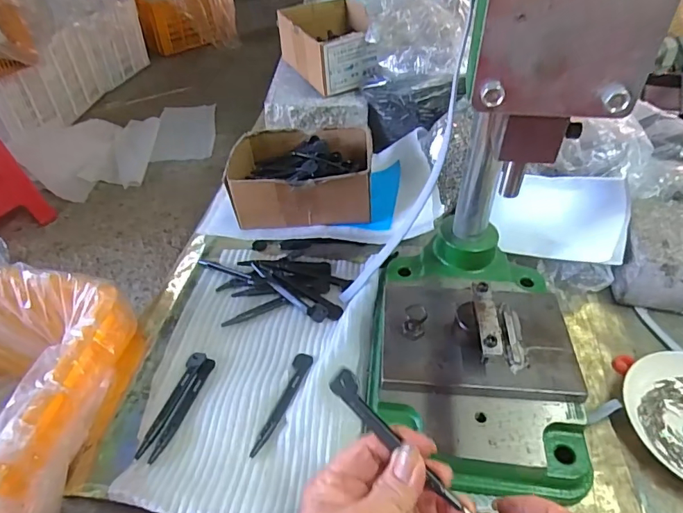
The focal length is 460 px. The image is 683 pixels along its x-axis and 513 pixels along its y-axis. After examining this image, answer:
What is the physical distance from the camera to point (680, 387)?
15.30 inches

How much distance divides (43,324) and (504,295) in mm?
436

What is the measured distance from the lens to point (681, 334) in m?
0.431

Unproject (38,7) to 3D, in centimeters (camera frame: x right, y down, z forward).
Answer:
(-83.5, -68.6, 126.6)

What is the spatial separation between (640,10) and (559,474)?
0.283m

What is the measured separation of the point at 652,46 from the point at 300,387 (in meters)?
0.324

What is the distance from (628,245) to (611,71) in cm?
29.5

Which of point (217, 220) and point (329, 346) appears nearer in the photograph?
point (329, 346)

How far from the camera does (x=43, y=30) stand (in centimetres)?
129.0

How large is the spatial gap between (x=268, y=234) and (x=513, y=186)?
320 mm

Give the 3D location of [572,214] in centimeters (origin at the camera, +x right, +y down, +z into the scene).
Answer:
(23.7, -4.3, 47.0)

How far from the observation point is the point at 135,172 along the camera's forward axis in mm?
1478

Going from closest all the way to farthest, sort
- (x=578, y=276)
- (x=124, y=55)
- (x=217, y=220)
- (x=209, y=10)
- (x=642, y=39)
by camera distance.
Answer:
1. (x=642, y=39)
2. (x=578, y=276)
3. (x=217, y=220)
4. (x=124, y=55)
5. (x=209, y=10)

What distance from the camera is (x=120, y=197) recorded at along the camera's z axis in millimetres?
1406

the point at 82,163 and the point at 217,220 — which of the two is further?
the point at 82,163

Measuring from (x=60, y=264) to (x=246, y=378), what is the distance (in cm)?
104.5

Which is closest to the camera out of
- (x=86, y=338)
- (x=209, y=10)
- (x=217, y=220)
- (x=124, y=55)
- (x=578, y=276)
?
(x=86, y=338)

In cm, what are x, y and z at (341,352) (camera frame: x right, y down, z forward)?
(0.0, 8.5, 40.5)

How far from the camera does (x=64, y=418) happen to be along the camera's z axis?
1.240ft

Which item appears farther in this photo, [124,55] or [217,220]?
[124,55]

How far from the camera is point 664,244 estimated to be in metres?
0.427

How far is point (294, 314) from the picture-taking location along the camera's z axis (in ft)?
1.481

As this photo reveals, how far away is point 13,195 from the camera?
1.212m
